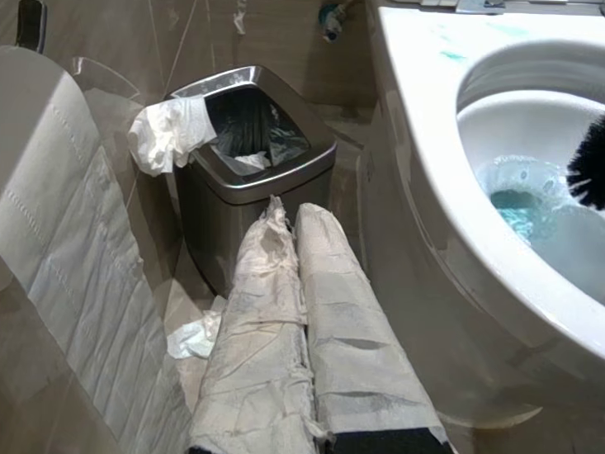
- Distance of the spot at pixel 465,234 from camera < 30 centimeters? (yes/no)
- No
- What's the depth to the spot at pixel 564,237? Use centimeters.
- About 69.9 centimeters
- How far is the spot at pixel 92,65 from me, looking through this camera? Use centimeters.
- About 50.5 centimeters
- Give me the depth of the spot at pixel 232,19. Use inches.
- About 42.9 inches
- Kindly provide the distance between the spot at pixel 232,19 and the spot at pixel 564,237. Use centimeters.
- About 74.1 centimeters
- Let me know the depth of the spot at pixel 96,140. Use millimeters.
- About 276 millimeters
